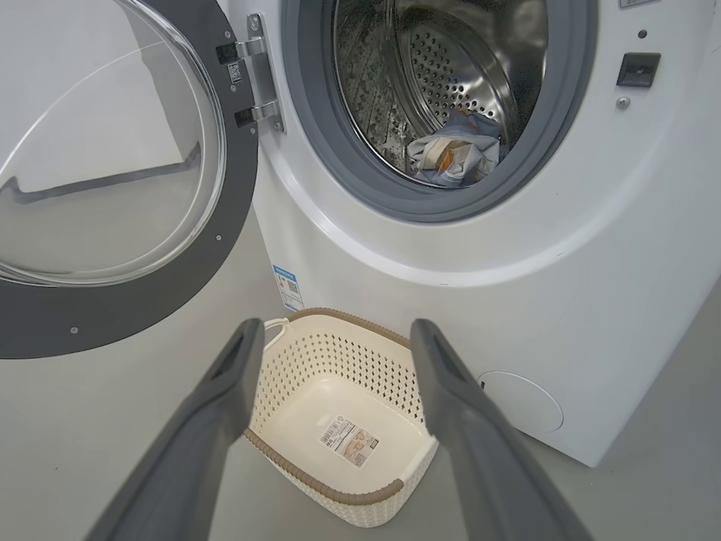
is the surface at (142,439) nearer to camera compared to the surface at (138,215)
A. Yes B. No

B

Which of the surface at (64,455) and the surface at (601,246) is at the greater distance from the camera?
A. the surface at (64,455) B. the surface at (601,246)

A

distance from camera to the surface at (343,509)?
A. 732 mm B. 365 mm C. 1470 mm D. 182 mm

B

